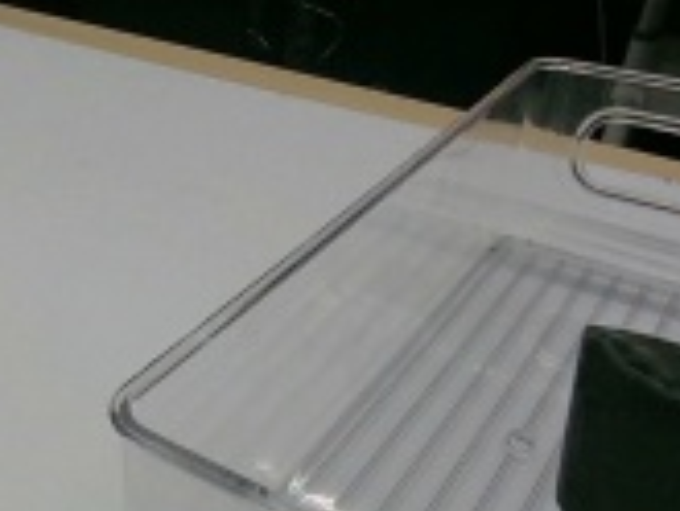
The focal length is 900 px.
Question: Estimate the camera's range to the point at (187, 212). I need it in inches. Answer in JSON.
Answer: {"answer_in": 14.9}

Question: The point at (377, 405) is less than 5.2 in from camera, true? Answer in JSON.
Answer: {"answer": false}

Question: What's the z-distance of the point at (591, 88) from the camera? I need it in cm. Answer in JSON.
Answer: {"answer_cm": 35.0}

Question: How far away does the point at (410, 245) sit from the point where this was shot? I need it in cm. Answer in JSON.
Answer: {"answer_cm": 27.5}

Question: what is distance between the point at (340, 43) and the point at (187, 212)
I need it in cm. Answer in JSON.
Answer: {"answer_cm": 190.8}

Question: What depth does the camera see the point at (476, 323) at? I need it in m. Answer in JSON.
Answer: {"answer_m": 0.324}

